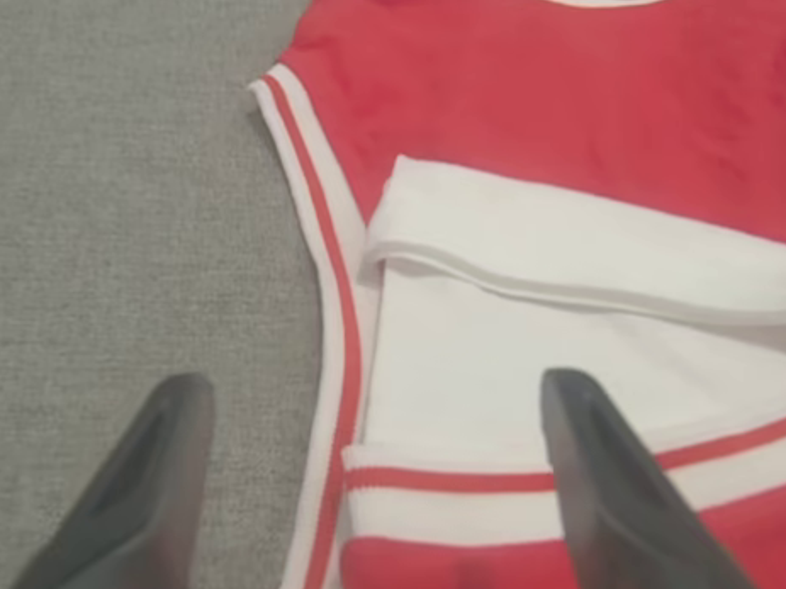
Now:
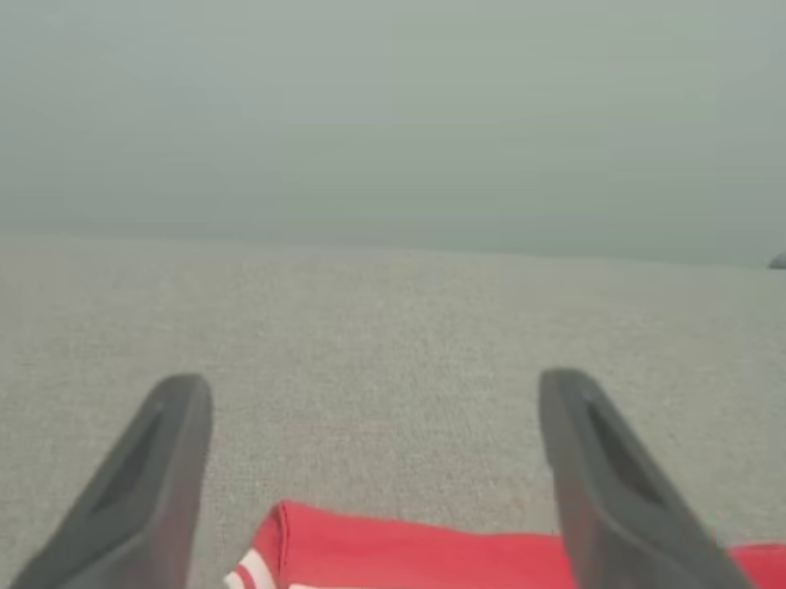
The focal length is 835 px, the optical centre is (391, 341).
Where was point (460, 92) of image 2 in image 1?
out of view
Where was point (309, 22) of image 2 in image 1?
out of view
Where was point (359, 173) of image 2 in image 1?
out of view
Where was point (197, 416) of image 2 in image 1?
on the gripper
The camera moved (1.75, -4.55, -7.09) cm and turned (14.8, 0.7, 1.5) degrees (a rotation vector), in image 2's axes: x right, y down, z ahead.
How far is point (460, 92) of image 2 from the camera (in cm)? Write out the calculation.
Same point in image 1: out of view, so can't triangulate
Estimated depth: about 72.9 cm
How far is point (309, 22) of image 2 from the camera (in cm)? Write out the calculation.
Same point in image 1: out of view, so can't triangulate
Estimated depth: about 67.8 cm
